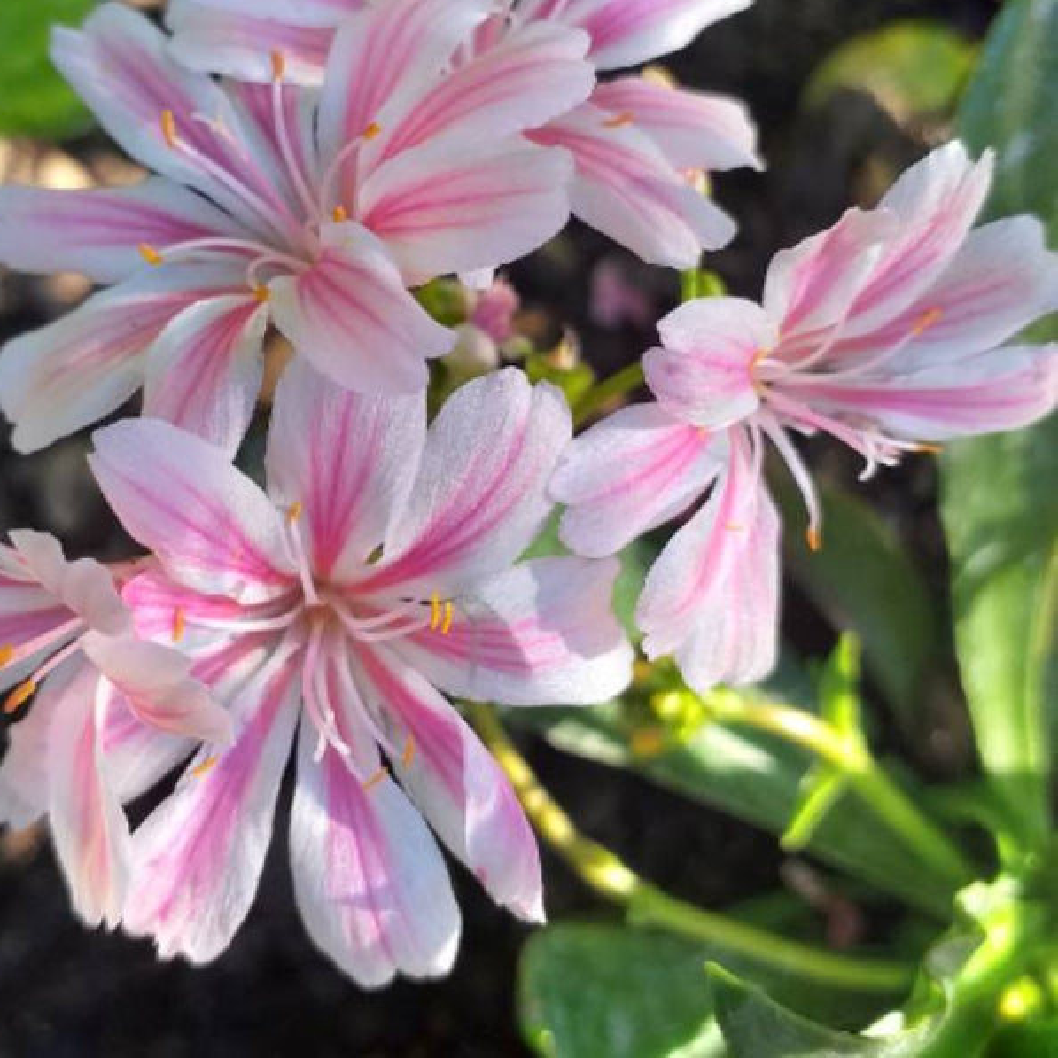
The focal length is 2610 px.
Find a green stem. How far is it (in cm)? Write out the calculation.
Location: (669, 906)
Edges: (466, 711), (895, 991)
Size in the image = √((895 - 466)² + (991 - 711)²) = 512 px
Actual size ≈ 3.2 cm
Depth = focal length · actual size / size in the image = 2610 · 3.2 / 512 = 16.3 cm
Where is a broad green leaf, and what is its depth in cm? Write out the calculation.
Location: (867, 592)
Edges: (780, 481), (918, 725)
Size in the image = √((918 - 780)² + (725 - 481)²) = 280 px
Actual size ≈ 2.1 cm
Depth = focal length · actual size / size in the image = 2610 · 2.1 / 280 = 19.6 cm
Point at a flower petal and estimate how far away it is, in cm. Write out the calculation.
Location: (217, 828)
Edges: (160, 952), (291, 658)
Size in the image = √((291 - 160)² + (952 - 658)²) = 322 px
Actual size ≈ 1.7 cm
Depth = focal length · actual size / size in the image = 2610 · 1.7 / 322 = 13.8 cm
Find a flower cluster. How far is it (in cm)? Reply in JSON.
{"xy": [355, 463], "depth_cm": 13.6}
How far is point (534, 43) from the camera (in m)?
0.138
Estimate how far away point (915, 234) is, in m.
0.138
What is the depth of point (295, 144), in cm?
15.2
